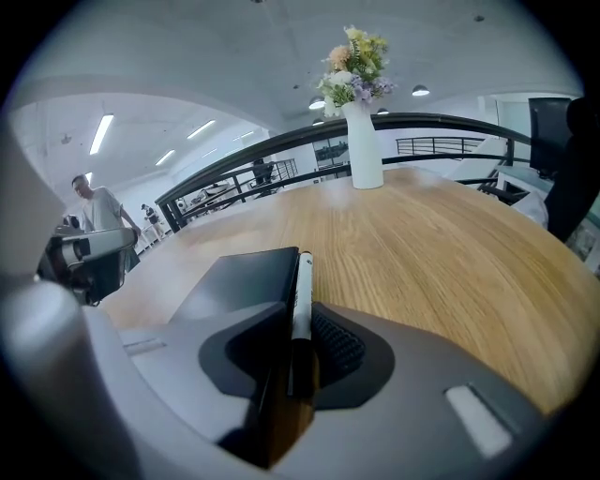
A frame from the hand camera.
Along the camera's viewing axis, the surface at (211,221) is 0.56 m out.
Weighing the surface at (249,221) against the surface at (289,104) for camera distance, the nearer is the surface at (249,221).
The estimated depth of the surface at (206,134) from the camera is 3.70 m.
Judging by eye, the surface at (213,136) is 3.84 m from the camera.
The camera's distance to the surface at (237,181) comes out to 2.02 m.
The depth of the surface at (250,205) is 0.57 m.
